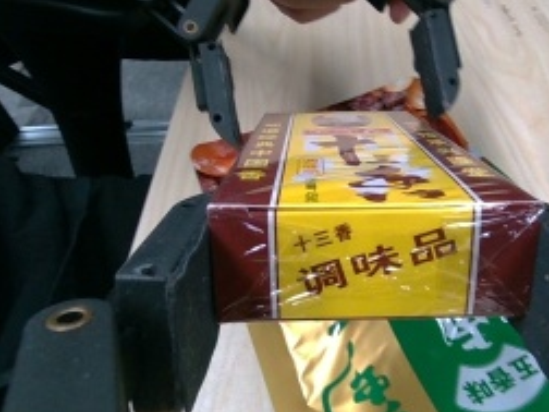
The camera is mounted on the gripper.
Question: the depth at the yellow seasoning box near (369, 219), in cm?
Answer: 8.2 cm

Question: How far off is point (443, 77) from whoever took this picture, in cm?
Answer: 17.6 cm

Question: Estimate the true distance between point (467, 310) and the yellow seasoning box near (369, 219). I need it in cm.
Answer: 2.6 cm

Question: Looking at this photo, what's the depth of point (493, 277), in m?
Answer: 0.084 m

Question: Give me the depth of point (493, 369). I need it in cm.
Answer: 18.5 cm

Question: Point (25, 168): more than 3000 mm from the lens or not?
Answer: no

